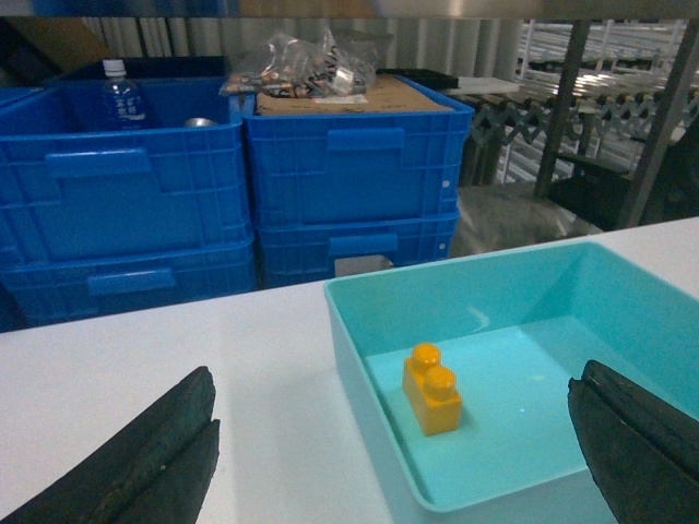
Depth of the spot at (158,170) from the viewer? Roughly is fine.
~0.52 metres

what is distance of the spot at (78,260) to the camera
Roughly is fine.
~0.55 metres

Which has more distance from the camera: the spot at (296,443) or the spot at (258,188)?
the spot at (258,188)

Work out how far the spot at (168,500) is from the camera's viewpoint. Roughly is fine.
~0.08 metres

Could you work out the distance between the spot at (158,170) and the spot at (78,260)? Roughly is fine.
~0.16 metres

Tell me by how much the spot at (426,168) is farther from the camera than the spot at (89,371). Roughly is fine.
~0.19 metres

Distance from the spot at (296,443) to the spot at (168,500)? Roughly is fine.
~0.31 metres

